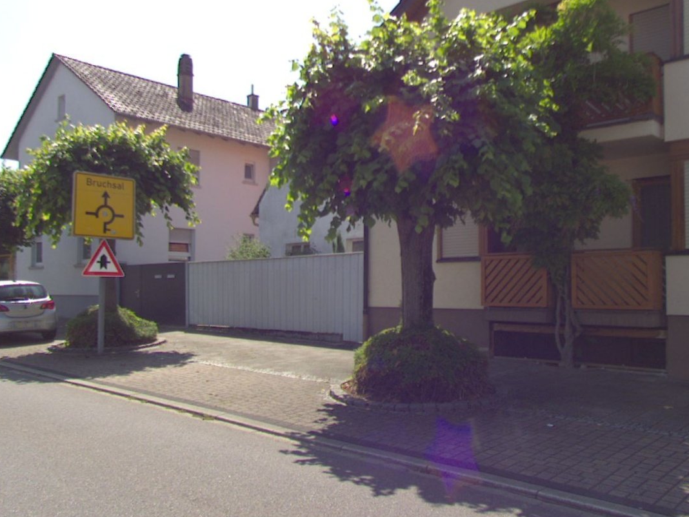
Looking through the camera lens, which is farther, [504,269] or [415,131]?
[504,269]

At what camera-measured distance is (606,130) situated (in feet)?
32.2

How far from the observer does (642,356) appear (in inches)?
423

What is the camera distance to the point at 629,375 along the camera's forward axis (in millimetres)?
9145

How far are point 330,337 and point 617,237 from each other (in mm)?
6279

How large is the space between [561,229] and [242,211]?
55.0 ft

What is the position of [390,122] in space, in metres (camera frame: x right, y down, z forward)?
(0.53, -1.51, 7.34)

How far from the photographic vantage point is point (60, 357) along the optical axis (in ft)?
42.2

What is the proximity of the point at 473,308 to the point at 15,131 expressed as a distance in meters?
22.5

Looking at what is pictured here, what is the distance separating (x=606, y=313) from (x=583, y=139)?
2620mm

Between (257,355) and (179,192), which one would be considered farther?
(179,192)

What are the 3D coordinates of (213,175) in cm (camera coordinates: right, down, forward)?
(-487, -301, 2418)

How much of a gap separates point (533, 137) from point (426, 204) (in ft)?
4.71

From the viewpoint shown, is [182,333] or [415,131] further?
[182,333]

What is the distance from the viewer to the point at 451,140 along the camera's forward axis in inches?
275

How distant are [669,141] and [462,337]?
4882 millimetres

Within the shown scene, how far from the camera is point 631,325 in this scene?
10800 millimetres

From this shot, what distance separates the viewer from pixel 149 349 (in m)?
13.5

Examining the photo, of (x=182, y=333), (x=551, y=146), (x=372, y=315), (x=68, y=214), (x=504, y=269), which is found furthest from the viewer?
(x=182, y=333)

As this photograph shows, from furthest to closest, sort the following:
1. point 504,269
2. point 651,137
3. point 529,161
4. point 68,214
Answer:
1. point 68,214
2. point 504,269
3. point 651,137
4. point 529,161

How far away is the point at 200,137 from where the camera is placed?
23.7 metres

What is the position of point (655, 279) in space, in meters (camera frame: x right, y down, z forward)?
(4.46, 0.29, 9.18)

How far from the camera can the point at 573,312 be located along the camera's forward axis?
10.2m
